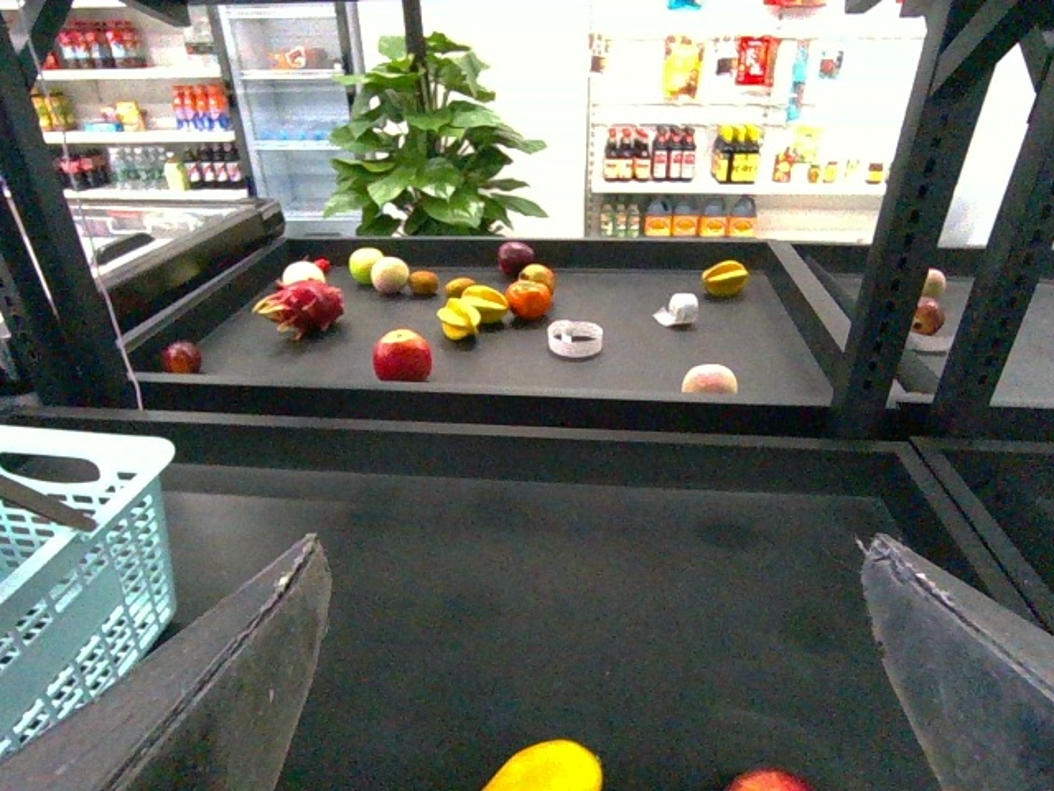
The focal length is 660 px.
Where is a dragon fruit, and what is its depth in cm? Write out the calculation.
Location: (305, 305)
Opposite edges: (267, 318), (341, 299)
Apparent size = sqrt((341 - 267)**2 + (318 - 299)**2) = 76 px
Real size ~ 14.0 cm
Depth = focal length * real size / apparent size = 660 * 14.0 / 76 = 121.6 cm
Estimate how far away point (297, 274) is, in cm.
139.0
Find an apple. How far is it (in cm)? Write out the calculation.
Location: (401, 353)
Opposite edges: (373, 355), (430, 355)
Apparent size = 430 - 373 = 57 px
Real size ~ 9.4 cm
Depth = focal length * real size / apparent size = 660 * 9.4 / 57 = 108.8 cm
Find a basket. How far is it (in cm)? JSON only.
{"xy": [86, 597], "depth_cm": 50.3}
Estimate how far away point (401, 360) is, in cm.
106.5
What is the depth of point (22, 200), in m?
0.800
